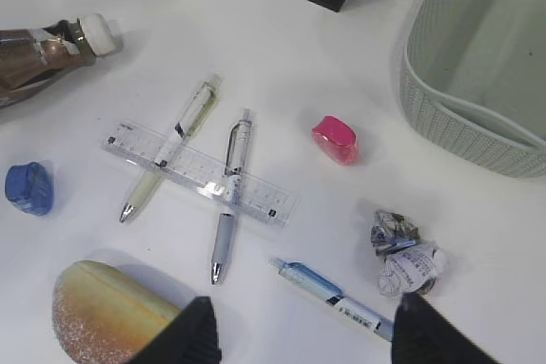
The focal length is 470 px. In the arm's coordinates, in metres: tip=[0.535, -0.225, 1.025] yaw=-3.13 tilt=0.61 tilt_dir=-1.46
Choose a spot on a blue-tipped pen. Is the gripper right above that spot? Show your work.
Blue-tipped pen: pixel (333, 297)
Where the gripper would land: (318, 300)
Error right in the picture: about 0.011 m
Error up in the picture: about 0.002 m
Picture right, in the arm's axes = (cos(yaw), sin(yaw)) = (cos(-3.13), sin(-3.13)) = (-1.000, -0.012)
Picture up, in the arm's axes = (-sin(yaw), cos(yaw)) = (0.012, -1.000)
Move = error right * picture right + error up * picture up = 0.011 * (-1.000, -0.012) + 0.002 * (0.012, -1.000) = (-0.011, -0.002) m
New position = tip + move = (0.535, -0.225) + (-0.011, -0.002) = (0.524, -0.227) m
Distance to move = sqrt((-0.011)^2 + (-0.002)^2) = 0.011 m
Lined up (within 0.02 m)? 0.011 < 0.02, so yes
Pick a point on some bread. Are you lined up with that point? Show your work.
Bread: pixel (110, 314)
Where the gripper would land: (318, 300)
Error right in the picture: about -0.134 m
Error up in the picture: about -0.006 m
Picture right, in the arm's axes = (cos(yaw), sin(yaw)) = (cos(-3.13), sin(-3.13)) = (-1.000, -0.012)
Picture up, in the arm's axes = (-sin(yaw), cos(yaw)) = (0.012, -1.000)
Move = error right * picture right + error up * picture up = -0.134 * (-1.000, -0.012) + (-0.006) * (0.012, -1.000) = (0.134, 0.008) m
New position = tip + move = (0.535, -0.225) + (0.134, 0.008) = (0.669, -0.217) m
Distance to move = sqrt(0.134^2 + 0.008^2) = 0.134 m
Lined up (within 0.02 m)? 0.134 >= 0.02, so no
